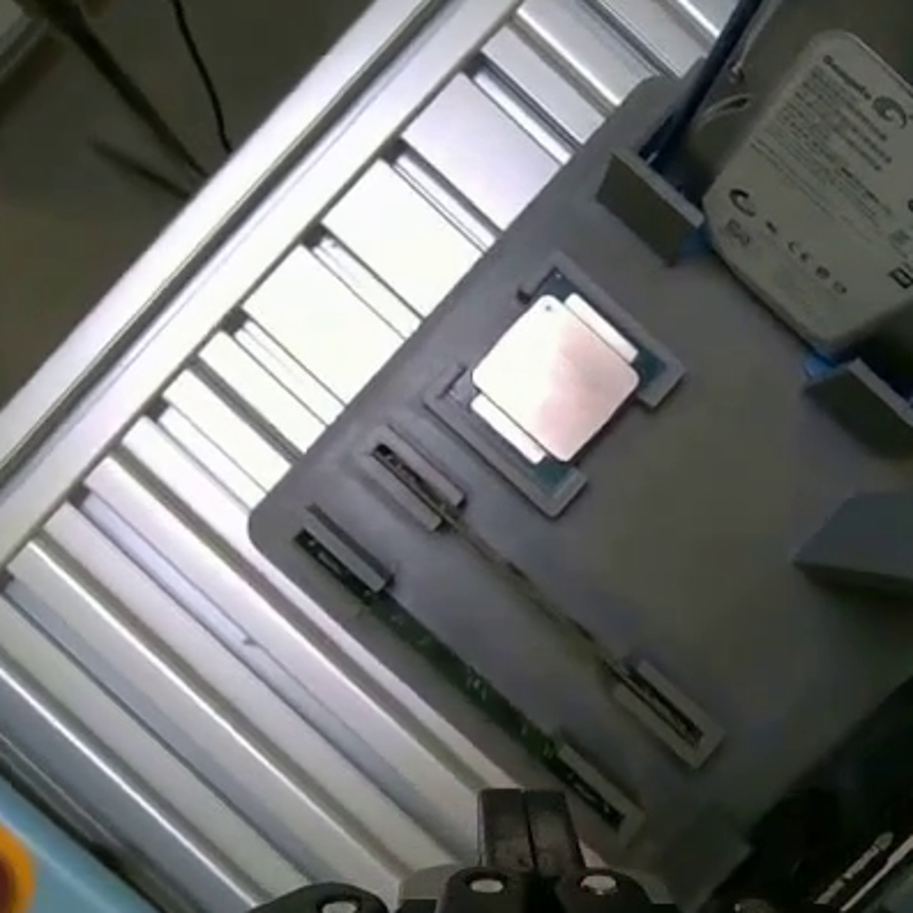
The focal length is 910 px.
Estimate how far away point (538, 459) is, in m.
0.288
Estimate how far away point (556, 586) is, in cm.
30.0
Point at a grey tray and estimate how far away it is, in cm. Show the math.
Position in the image: (732, 443)
Edge pixels: (469, 733), (801, 365)
Size in the image = √((801 - 469)² + (733 - 365)²) = 496 px
Physical size ≈ 16.4 cm
Depth = focal length · physical size / size in the image = 910 · 16.4 / 496 = 30.1 cm
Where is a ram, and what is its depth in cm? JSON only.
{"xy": [471, 678], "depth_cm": 30.1}
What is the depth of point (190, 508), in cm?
31.0
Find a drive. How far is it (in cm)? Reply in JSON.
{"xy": [858, 178], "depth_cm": 20.9}
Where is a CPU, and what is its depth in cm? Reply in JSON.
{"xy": [559, 374], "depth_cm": 28.5}
